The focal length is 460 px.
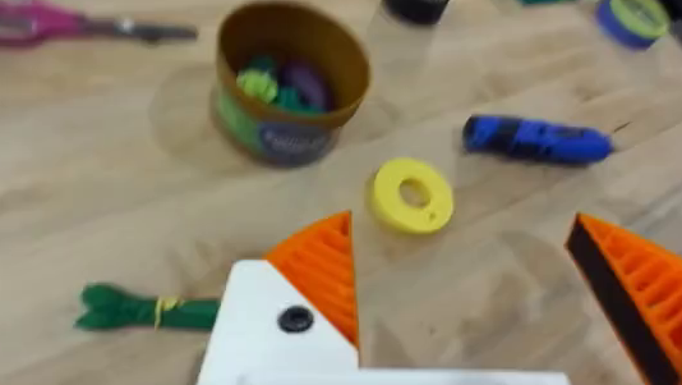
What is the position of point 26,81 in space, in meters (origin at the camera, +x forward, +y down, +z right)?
(0.434, -0.100, -0.285)

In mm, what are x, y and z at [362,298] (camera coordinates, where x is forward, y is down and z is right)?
(422, 97, 20)

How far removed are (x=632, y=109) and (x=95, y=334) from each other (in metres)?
0.768

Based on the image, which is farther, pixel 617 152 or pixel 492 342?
pixel 617 152

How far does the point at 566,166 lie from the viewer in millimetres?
596

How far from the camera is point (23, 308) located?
13.45 inches

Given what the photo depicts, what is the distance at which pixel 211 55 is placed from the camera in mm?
514

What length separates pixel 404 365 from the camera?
403 mm

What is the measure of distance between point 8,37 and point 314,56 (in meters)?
0.285

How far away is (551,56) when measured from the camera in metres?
0.714

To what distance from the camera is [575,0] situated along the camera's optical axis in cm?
82.6

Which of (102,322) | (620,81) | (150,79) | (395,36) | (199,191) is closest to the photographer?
(102,322)

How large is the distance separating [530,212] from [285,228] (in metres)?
0.293

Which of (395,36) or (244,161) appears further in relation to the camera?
(395,36)

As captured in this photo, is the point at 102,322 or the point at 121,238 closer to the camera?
the point at 102,322

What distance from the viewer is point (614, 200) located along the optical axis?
1.946ft

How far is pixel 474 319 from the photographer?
1.462ft

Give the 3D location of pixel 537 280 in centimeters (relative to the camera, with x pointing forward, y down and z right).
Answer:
(49.1, 9.5, 21.1)

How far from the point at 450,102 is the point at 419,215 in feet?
0.634

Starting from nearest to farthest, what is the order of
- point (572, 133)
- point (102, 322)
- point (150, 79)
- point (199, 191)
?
point (102, 322) < point (199, 191) < point (150, 79) < point (572, 133)

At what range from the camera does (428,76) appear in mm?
603

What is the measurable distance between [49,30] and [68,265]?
0.805 feet

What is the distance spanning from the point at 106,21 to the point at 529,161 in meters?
0.504
